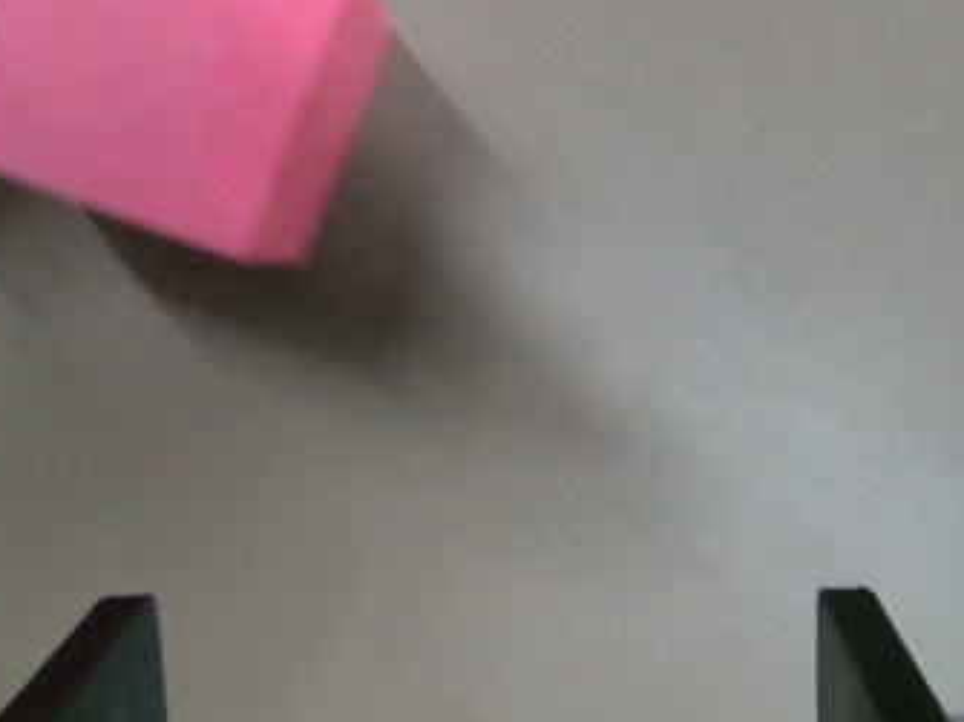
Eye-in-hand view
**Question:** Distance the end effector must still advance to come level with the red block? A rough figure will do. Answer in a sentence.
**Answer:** In the gripper's forward direction, the gap from the tips to the red block measures 4 centimetres.

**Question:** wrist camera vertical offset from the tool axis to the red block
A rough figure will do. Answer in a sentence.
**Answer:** To bring the jaws onto the red block vertically in the wrist view, the gripper should travel 8 centimetres up.

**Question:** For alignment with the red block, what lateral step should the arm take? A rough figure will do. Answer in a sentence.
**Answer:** In the left-right direction, the red block is displaced from the claw by 6 centimetres to the left.

